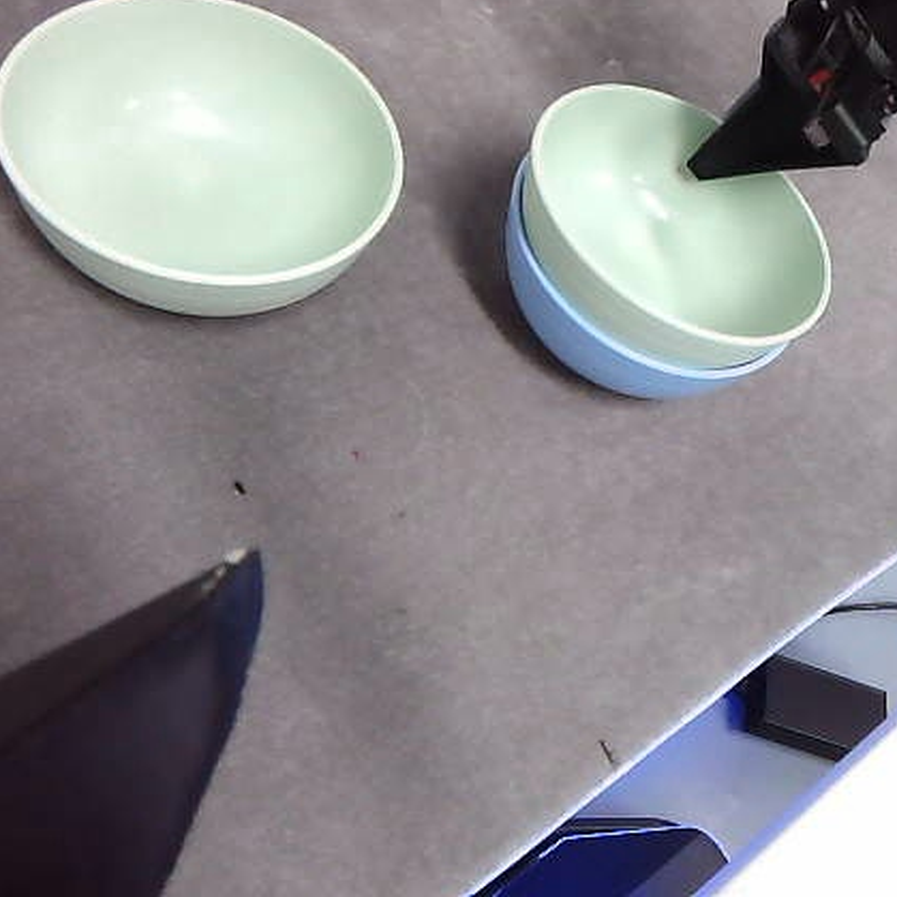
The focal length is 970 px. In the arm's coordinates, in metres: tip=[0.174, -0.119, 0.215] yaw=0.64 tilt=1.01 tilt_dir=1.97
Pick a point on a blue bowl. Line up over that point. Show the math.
Blue bowl: pixel (611, 352)
Spot straight below the gripper: (349, 849)
Offset right in the picture ≈ 0.068 m
Offset up in the picture ≈ 0.170 m
Picture right, in the arm's axes = (cos(yaw), sin(yaw)) = (cos(0.64), sin(0.64)) = (0.802, 0.597)
Picture up, in the arm's axes = (-sin(yaw), cos(yaw)) = (-0.597, 0.802)
Move = offset right × picture right + offset up × picture up = 0.068 × (0.802, 0.597) + 0.170 × (-0.597, 0.802) = (-0.047, 0.177) m
Target = tip + move = (0.174, -0.119) + (-0.047, 0.177) = (0.127, 0.058) m
Length of the move = √((-0.047)² + 0.177²) = 0.183 m
Already lined up (within 0.02 m)? 0.183 ≥ 0.02, so no
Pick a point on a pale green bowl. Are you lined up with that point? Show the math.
Pale green bowl: pixel (675, 245)
Spot straight below the gripper: (349, 849)
Offset right in the picture ≈ 0.116 m
Offset up in the picture ≈ 0.269 m
Picture right, in the arm's axes = (cos(yaw), sin(yaw)) = (cos(0.64), sin(0.64)) = (0.802, 0.597)
Picture up, in the arm's axes = (-sin(yaw), cos(yaw)) = (-0.597, 0.802)
Move = offset right × picture right + offset up × picture up = 0.116 × (0.802, 0.597) + 0.269 × (-0.597, 0.802) = (-0.068, 0.285) m
Target = tip + move = (0.174, -0.119) + (-0.068, 0.285) = (0.106, 0.166) m
Length of the move = √((-0.068)² + 0.285²) = 0.293 m
Lined up (within 0.02 m)? 0.293 ≥ 0.02, so no
